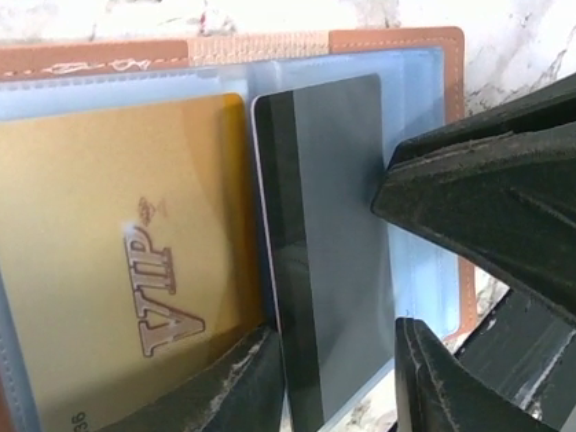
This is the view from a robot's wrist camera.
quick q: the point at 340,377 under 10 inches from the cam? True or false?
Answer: true
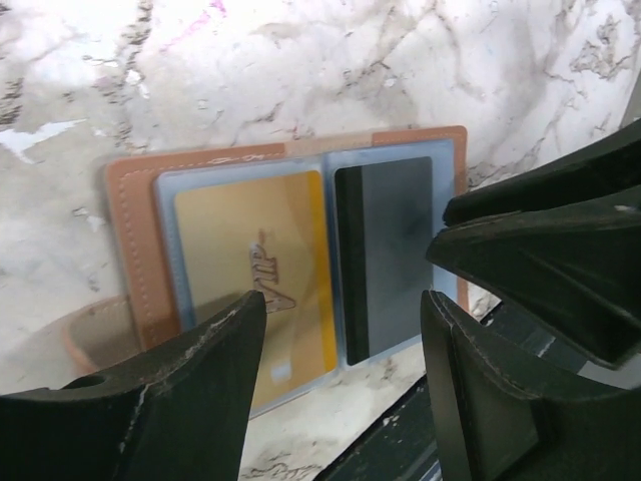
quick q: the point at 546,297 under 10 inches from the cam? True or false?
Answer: true
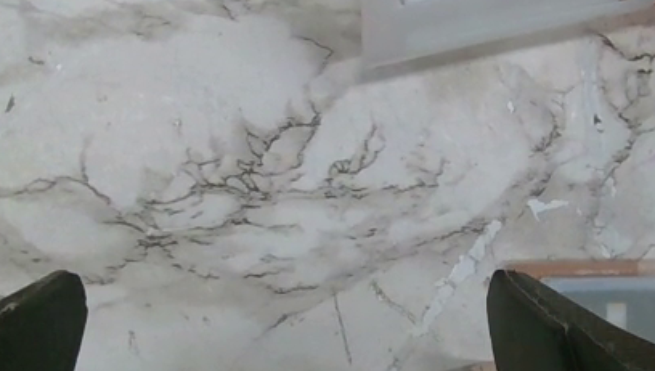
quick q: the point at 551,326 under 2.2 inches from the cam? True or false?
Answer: false
